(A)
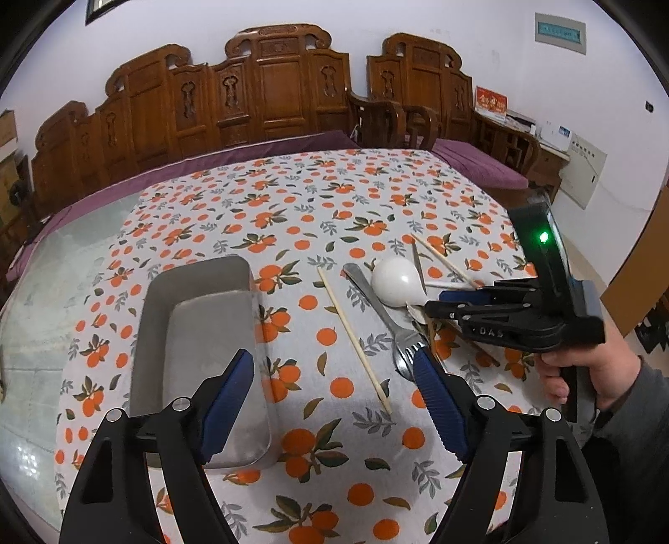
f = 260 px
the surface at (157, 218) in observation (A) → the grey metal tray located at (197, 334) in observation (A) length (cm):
33.4
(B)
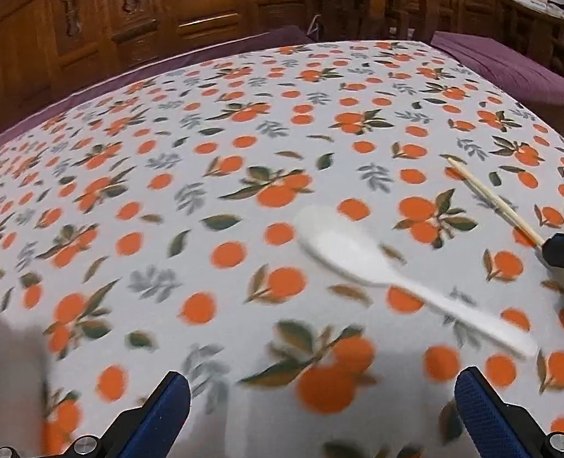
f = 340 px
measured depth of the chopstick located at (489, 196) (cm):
22.4
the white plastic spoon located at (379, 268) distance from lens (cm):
18.6
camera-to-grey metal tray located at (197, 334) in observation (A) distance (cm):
25.0
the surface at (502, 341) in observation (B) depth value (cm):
14.3
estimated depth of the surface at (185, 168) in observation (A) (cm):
89.8
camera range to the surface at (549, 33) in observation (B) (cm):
77.0
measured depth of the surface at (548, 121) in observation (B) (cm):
71.8
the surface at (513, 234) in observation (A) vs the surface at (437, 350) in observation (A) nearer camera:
surface at (437, 350) in observation (A)
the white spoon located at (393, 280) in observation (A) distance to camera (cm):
26.9
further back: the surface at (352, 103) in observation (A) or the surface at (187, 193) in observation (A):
surface at (352, 103) in observation (A)
